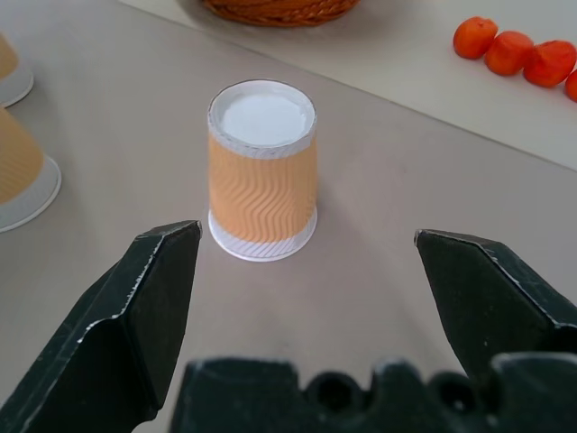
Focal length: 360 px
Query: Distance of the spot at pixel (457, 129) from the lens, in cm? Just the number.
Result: 30.3
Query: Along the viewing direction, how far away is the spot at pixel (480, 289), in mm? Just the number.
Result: 74
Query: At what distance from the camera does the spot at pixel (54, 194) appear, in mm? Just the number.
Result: 236
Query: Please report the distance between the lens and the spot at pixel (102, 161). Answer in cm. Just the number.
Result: 25.7
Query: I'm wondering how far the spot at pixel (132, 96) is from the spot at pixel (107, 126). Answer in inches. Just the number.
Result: 1.6
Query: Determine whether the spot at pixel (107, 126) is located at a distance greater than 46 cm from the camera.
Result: Nope
